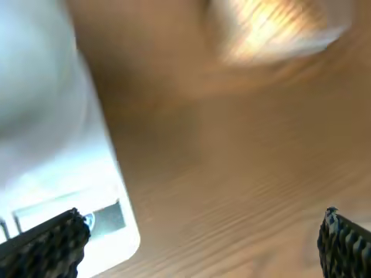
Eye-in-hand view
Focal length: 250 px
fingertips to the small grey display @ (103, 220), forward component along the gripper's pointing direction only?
About 2.7 inches along the axis.

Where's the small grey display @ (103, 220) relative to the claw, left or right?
The answer is left.

